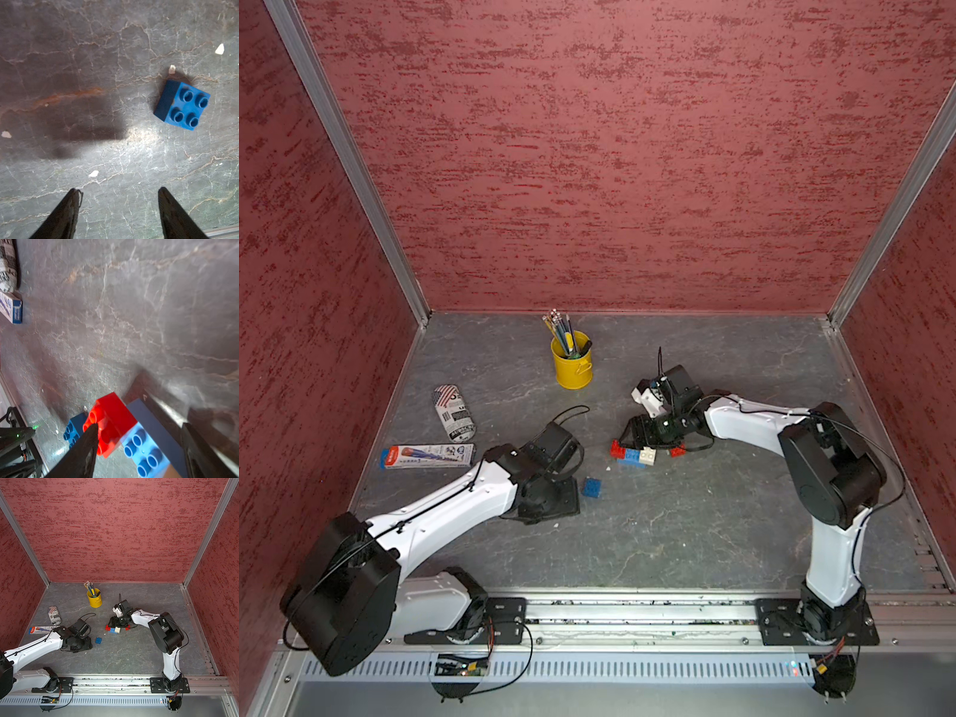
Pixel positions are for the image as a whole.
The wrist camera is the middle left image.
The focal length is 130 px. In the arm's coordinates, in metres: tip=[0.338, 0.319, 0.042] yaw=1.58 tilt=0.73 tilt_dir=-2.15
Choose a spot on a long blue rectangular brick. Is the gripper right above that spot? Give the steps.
Long blue rectangular brick: at (145, 447)
Where the gripper would land: (149, 423)
Offset right in the picture ≈ 0.001 m
Offset up in the picture ≈ -0.015 m
Picture right, in the arm's axes = (cos(yaw), sin(yaw)) = (cos(1.58), sin(1.58)) = (-0.009, 1.000)
Picture up, in the arm's axes = (-sin(yaw), cos(yaw)) = (-1.000, -0.009)
Move = offset right × picture right + offset up × picture up = 0.001 × (-0.009, 1.000) + (-0.015) × (-1.000, -0.009) = (0.015, 0.001) m
New position = tip + move = (0.338, 0.319) + (0.015, 0.001) = (0.353, 0.320) m
Distance to move = √(0.015² + 0.001²) = 0.015 m
Lined up (within 0.02 m)? 0.015 < 0.02, so yes
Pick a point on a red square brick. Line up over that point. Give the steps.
Red square brick: at (114, 414)
Where the gripper would land: (149, 423)
Offset right in the picture ≈ -0.023 m
Offset up in the picture ≈ 0.006 m
Picture right, in the arm's axes = (cos(yaw), sin(yaw)) = (cos(1.58), sin(1.58)) = (-0.009, 1.000)
Picture up, in the arm's axes = (-sin(yaw), cos(yaw)) = (-1.000, -0.009)
Move = offset right × picture right + offset up × picture up = -0.023 × (-0.009, 1.000) + 0.006 × (-1.000, -0.009) = (-0.006, -0.023) m
New position = tip + move = (0.338, 0.319) + (-0.006, -0.023) = (0.332, 0.296) m
Distance to move = √((-0.006)² + (-0.023)²) = 0.024 m
Lined up to begin with (within 0.02 m)? 0.024 ≥ 0.02, so no
